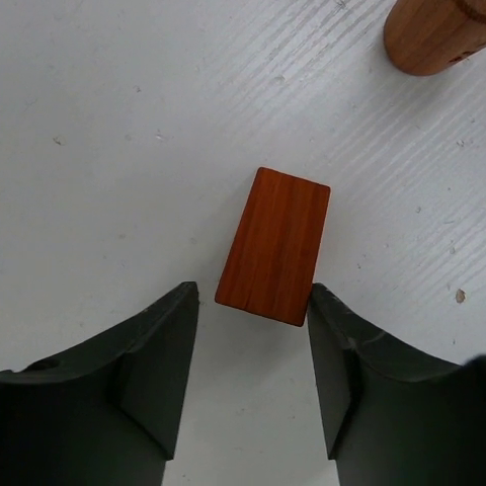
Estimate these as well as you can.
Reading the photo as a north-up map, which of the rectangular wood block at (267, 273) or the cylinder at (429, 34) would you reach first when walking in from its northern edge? the cylinder
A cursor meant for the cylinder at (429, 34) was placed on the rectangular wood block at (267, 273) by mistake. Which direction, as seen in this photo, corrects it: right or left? right
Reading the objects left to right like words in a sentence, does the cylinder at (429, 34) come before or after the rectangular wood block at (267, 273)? after
